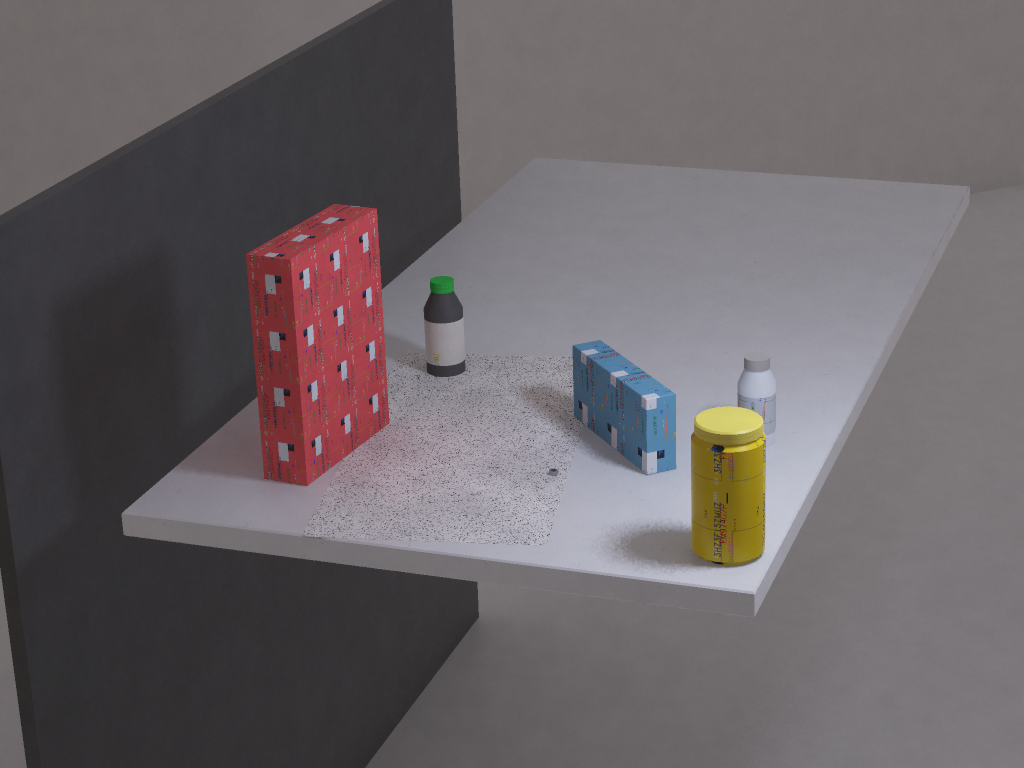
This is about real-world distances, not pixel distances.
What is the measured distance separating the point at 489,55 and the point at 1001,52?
1566mm

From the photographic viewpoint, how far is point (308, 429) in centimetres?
249.5

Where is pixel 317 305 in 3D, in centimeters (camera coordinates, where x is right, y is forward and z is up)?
(-21.5, 247.6, 8.7)

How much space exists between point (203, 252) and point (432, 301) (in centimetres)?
33.2

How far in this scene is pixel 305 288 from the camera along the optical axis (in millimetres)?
2447

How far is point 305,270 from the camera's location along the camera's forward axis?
244.2 centimetres

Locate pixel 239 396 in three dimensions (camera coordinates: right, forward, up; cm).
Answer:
(-37.1, 304.2, -1.7)

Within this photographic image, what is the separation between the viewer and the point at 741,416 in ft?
7.46

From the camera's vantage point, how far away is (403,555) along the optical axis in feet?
7.75

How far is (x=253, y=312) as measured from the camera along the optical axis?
2.46 m

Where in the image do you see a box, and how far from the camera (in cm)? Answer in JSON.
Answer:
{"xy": [318, 342], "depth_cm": 248.9}

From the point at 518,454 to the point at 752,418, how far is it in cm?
38.9

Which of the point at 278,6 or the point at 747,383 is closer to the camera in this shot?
the point at 747,383

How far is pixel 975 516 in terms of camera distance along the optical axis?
4.41m

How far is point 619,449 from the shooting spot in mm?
2565

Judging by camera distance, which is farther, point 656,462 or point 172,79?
point 172,79

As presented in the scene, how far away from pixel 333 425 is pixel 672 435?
0.39 meters

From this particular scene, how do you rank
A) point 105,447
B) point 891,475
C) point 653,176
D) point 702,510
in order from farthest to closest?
point 891,475 → point 653,176 → point 105,447 → point 702,510
